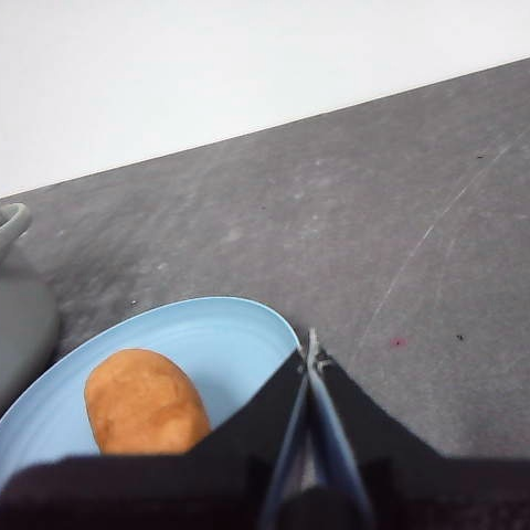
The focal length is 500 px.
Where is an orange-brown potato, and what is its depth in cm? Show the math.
Pixel: (145, 409)
Opposite edges: (85, 401), (201, 401)
Span in the image = 201 − 85 = 116 px
True span ≈ 6.1 cm
Depth = focal length × true span ÷ span in the image = 500 × 6.1 ÷ 116 = 26.3 cm
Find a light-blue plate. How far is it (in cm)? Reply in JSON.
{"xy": [229, 342], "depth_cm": 34.3}
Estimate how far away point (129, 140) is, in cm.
81.1
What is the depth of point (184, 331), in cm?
36.3
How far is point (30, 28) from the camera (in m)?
0.72
